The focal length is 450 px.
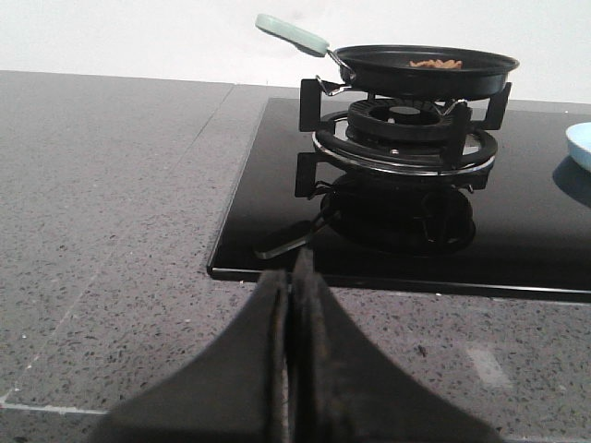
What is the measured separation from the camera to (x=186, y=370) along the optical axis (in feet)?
0.21

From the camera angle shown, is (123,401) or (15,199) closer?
(123,401)

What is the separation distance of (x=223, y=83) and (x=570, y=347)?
59.7 cm

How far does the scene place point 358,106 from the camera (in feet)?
1.43

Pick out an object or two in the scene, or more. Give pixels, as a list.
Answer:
- black frying pan [420,69]

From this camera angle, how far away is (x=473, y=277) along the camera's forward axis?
259 millimetres

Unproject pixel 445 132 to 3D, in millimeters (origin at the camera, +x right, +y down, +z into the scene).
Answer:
(130, -61, 397)

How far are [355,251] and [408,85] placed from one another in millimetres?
156

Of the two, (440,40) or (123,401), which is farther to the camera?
(440,40)

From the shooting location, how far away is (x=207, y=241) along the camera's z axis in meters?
0.29

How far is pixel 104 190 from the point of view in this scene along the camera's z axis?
34.4 cm

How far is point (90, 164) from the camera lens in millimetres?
388

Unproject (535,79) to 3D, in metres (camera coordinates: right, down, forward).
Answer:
(0.363, -0.187, 0.698)

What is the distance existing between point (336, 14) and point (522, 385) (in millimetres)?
581

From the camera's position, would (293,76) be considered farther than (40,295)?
Yes

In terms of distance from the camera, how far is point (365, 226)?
30.4 centimetres

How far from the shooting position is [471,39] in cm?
67.3

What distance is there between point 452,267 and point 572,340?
67 millimetres
